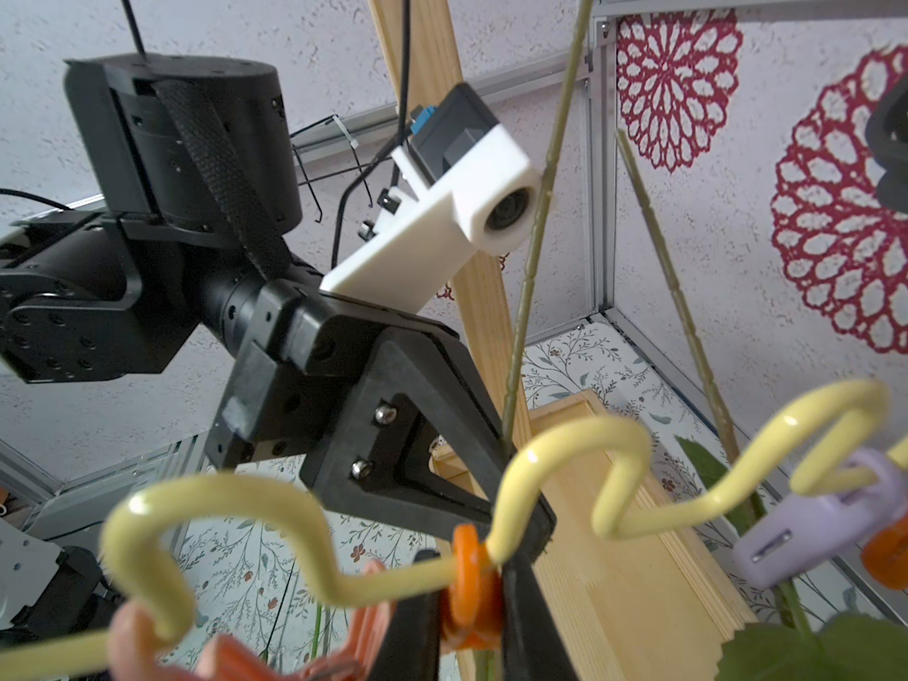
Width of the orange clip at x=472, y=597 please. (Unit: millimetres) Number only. 11
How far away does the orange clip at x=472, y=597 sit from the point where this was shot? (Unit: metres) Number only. 0.077
